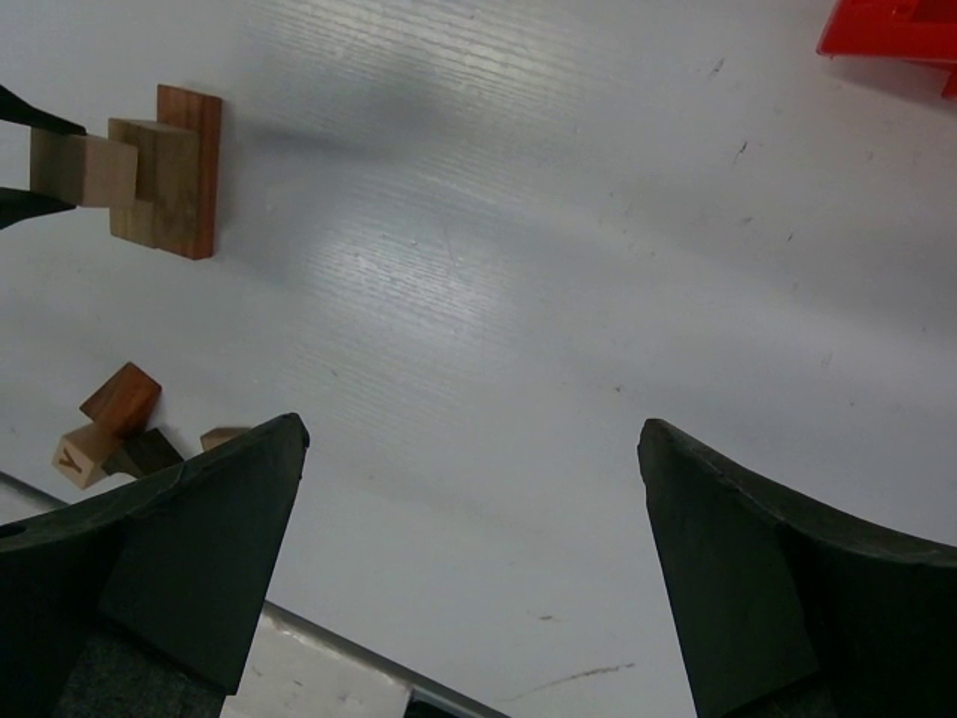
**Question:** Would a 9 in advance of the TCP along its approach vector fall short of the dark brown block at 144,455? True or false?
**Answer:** False

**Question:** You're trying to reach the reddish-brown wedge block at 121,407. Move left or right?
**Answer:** Left

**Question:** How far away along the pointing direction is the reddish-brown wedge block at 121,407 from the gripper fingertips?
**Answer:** ~5.3 in

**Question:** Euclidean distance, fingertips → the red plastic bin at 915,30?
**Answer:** ~7.6 in

